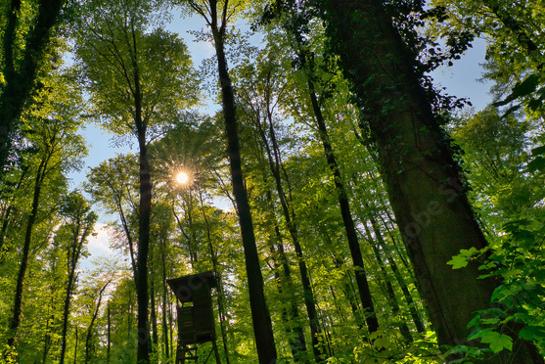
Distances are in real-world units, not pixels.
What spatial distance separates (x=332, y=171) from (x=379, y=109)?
267 inches

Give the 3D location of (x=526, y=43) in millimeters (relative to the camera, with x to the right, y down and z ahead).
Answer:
(5254, -2949, 8982)

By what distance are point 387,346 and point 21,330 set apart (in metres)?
18.8

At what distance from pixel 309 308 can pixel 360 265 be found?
2.72m

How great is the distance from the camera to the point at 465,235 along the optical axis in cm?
341

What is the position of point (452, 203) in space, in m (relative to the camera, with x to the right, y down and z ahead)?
(1.52, 0.20, 3.51)

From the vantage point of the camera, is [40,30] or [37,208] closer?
[40,30]

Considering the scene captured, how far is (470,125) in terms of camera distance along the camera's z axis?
12.9m

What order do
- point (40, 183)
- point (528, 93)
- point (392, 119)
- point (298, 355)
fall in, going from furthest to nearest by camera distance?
point (40, 183)
point (298, 355)
point (392, 119)
point (528, 93)

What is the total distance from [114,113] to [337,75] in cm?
1067

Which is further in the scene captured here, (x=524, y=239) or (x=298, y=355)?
(x=298, y=355)

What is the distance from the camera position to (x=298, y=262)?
12.8 m

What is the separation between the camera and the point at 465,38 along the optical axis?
19.5 feet

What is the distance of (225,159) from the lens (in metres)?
15.9

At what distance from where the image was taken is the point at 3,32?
9548 mm

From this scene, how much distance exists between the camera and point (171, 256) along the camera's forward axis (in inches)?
778

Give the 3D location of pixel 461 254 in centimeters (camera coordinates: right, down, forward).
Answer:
(118, 49, 259)

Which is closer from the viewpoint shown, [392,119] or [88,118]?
[392,119]

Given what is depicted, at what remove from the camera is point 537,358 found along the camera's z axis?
2948 mm

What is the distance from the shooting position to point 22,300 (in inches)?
614

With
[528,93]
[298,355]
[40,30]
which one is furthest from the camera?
[298,355]

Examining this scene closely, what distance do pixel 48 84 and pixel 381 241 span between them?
12313 mm

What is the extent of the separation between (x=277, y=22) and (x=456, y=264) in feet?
35.0
